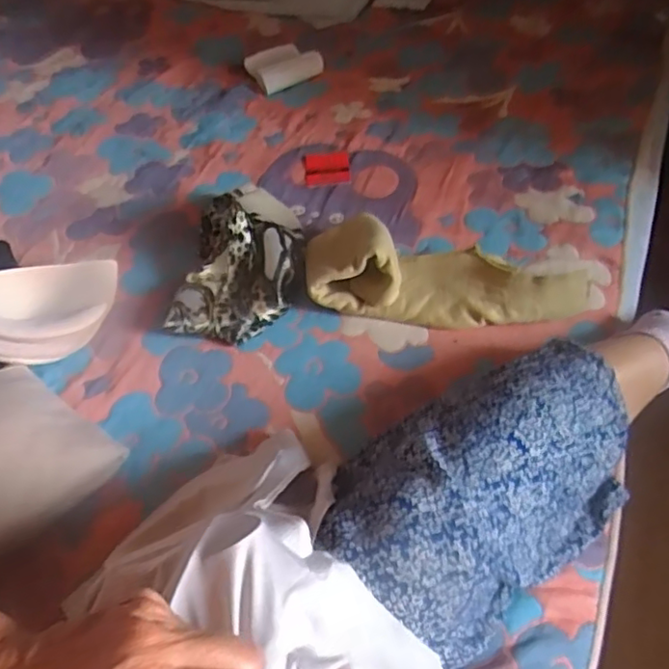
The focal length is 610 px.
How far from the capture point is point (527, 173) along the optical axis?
2.609ft

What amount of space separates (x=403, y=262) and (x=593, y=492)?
0.300 metres

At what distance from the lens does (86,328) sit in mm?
617

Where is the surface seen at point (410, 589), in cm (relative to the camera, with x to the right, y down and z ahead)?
(4.4, 14.8, 35.2)

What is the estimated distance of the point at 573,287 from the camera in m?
0.598

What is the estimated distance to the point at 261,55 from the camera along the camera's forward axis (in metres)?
1.030

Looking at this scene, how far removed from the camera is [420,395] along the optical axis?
1.896ft

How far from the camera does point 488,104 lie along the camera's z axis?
35.89 inches

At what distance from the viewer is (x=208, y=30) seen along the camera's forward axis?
1126 millimetres

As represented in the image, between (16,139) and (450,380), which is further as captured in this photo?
(16,139)

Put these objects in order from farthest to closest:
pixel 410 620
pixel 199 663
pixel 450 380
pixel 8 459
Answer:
pixel 450 380 → pixel 8 459 → pixel 410 620 → pixel 199 663

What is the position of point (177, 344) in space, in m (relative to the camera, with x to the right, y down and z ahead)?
(-0.162, 0.010, 0.627)

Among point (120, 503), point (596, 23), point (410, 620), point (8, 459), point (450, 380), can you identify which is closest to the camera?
point (410, 620)

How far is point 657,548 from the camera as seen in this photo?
3.107 feet

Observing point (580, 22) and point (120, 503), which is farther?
point (580, 22)

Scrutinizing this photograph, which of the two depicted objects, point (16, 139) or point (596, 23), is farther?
point (596, 23)

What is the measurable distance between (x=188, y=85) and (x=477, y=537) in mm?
910

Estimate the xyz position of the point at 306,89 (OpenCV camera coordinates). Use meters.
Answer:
(-0.047, -0.403, 0.997)

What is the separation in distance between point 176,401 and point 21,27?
960mm

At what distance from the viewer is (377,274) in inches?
24.00

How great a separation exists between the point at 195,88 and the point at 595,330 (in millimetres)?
750

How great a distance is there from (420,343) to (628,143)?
0.443m

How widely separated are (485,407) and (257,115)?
0.658m
